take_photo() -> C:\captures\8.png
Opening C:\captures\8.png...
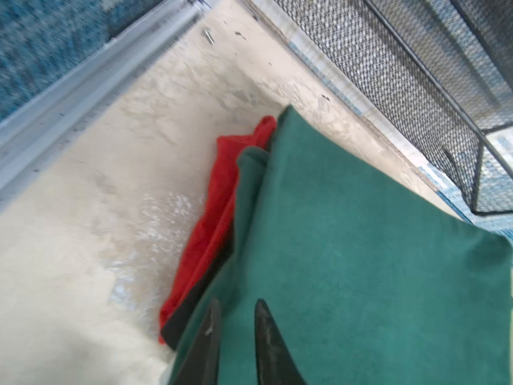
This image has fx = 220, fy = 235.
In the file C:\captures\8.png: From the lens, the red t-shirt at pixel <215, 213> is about eighteen centimetres away.
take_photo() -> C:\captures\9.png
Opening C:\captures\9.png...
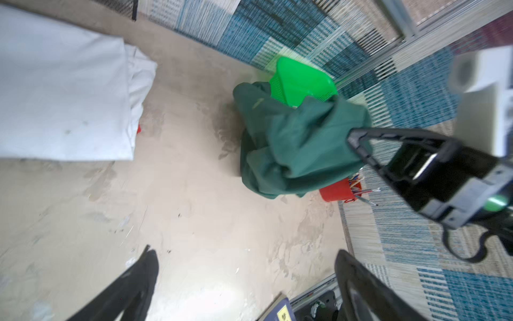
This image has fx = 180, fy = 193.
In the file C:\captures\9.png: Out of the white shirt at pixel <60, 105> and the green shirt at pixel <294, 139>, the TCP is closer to the green shirt.
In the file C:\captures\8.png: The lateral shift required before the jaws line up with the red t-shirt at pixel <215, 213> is two centimetres to the left.
